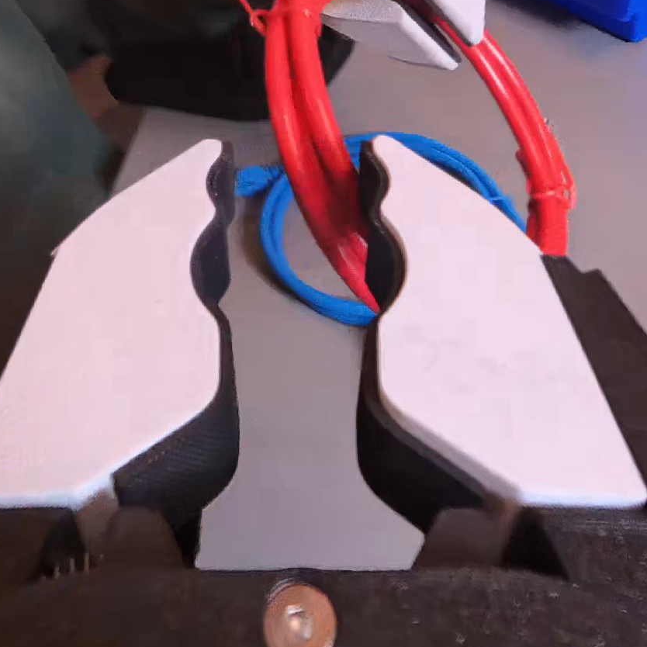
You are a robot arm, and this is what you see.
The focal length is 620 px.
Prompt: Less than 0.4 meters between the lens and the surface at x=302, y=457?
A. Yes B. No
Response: A

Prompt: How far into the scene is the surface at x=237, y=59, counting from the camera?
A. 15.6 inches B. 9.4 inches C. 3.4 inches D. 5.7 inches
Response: A

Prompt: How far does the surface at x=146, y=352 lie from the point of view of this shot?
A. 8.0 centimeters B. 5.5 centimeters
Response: A

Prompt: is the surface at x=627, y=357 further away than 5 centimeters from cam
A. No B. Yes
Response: B

